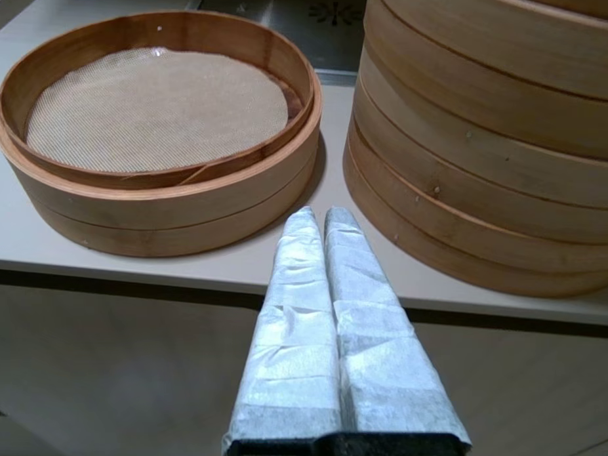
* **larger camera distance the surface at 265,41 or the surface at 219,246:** surface at 265,41
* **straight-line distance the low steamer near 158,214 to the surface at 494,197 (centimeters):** 21
